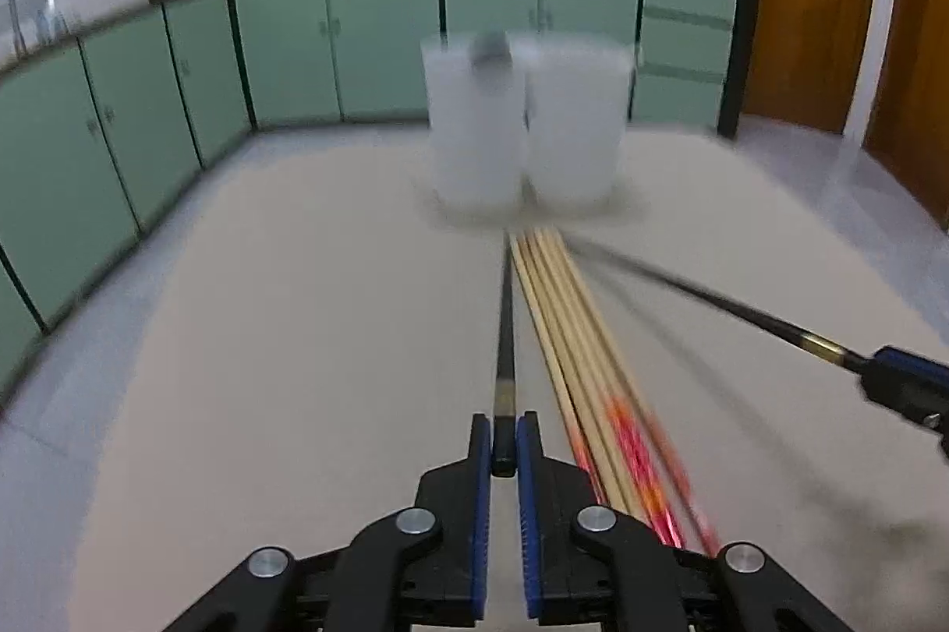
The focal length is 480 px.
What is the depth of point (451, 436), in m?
0.21
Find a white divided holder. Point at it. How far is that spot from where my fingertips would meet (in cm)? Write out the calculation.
Where the fingertips would meet: at (500, 427), depth ≈ 13.1 cm
White divided holder: at (478, 137), depth ≈ 32.6 cm
Ahead = object depth - fingertip depth = 32.6 - 13.1 = 19.5 cm
Right of the fingertips ≈ -1.6 cm
Down from the fingertips ≈ -15.2 cm
Straight-line distance = √(ahead² + right² + down²) = √(19.5² + (-1.6)² + (-15.2)²) = 24.8 cm
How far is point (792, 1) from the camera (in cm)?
168.4
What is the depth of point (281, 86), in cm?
177.8
